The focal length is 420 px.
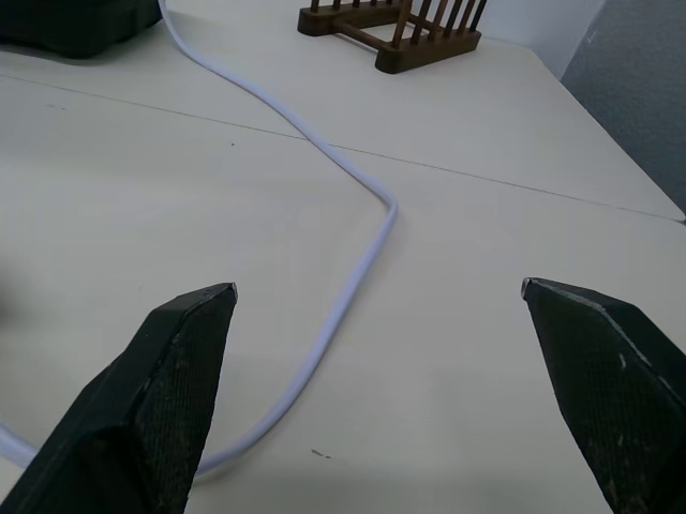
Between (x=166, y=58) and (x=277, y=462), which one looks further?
(x=166, y=58)

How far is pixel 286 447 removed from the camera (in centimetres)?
12.5

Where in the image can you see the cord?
(344, 310)

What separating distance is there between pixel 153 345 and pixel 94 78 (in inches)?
10.51

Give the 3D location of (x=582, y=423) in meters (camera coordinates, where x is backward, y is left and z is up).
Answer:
(-0.077, -0.045, -0.031)

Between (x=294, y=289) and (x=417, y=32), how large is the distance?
352 mm

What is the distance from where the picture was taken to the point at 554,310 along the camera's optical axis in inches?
3.48

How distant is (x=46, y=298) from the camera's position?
148mm

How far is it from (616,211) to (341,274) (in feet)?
0.719

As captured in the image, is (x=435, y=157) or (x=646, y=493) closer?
(x=646, y=493)

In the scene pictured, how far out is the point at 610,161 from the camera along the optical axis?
0.352 m

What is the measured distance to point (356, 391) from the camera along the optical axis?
0.474ft

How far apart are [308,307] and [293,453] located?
2.29 inches

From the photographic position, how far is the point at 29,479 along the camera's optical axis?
0.172 ft

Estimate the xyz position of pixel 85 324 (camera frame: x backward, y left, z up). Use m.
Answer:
(-0.144, 0.086, -0.023)

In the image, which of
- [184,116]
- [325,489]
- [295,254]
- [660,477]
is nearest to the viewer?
[660,477]

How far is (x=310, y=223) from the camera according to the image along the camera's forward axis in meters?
0.209

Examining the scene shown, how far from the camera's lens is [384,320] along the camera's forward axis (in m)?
0.172
